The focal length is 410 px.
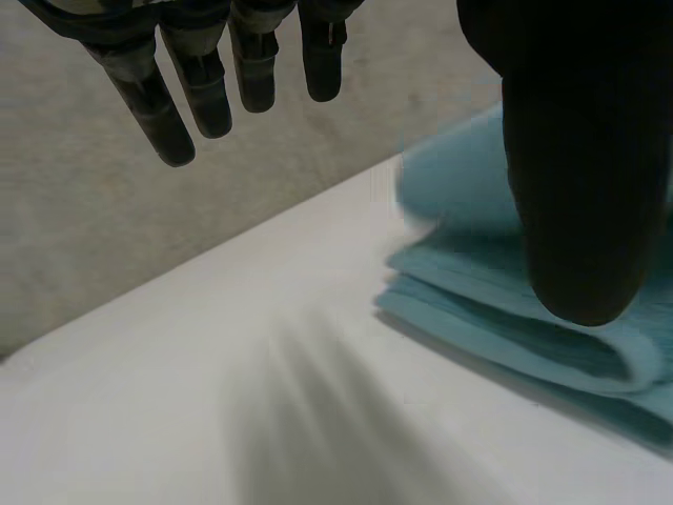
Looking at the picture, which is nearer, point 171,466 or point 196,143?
point 171,466

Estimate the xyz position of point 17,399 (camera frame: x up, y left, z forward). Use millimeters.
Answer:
(-161, 359, 458)

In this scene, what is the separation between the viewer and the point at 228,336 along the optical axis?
406 mm

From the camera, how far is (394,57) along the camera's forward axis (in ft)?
2.314

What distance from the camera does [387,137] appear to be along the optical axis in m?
0.740

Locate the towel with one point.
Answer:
[505, 317]

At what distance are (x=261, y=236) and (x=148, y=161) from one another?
7.75 inches

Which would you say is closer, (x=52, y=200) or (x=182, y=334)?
(x=182, y=334)

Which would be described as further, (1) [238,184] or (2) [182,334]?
(1) [238,184]

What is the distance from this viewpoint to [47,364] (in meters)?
0.510

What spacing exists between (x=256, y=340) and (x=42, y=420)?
8.98 inches

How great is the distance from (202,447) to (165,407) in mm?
76

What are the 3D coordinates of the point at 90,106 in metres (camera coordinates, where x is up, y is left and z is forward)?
(0.204, 0.338, 0.560)

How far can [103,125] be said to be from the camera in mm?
571

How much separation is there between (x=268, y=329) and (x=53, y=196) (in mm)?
408

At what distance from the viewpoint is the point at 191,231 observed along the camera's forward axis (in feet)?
2.150

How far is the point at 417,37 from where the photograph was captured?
0.711m

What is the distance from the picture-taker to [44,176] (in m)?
0.561
